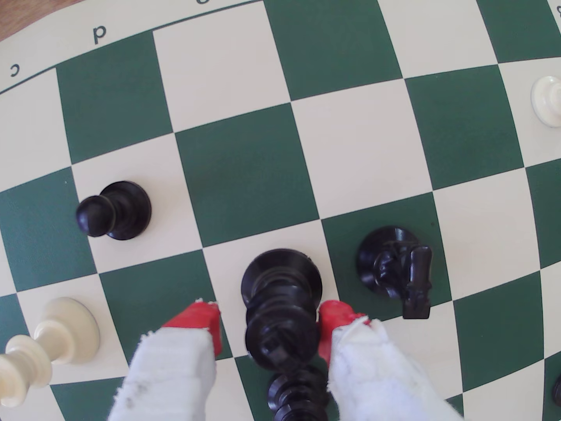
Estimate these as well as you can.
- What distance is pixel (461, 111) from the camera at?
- 5.8 inches
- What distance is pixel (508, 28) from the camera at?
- 5.7 inches
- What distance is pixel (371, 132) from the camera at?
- 5.8 inches
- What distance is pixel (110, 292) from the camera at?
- 5.9 inches
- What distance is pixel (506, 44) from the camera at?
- 5.7 inches
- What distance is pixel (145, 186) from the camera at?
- 5.8 inches
